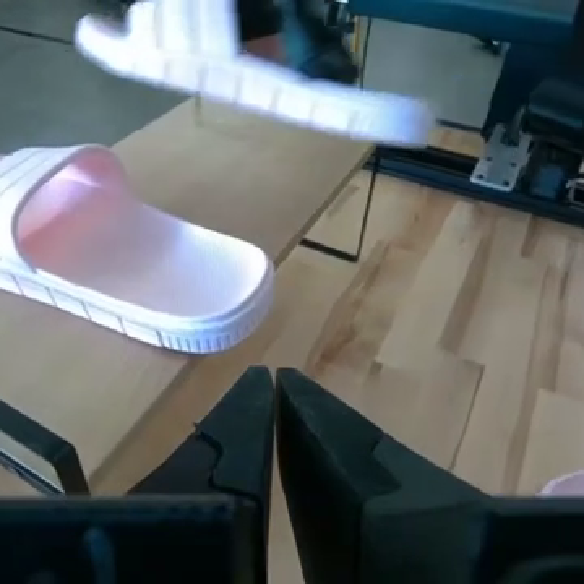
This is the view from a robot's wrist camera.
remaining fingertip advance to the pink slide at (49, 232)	21.9 centimetres
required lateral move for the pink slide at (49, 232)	left
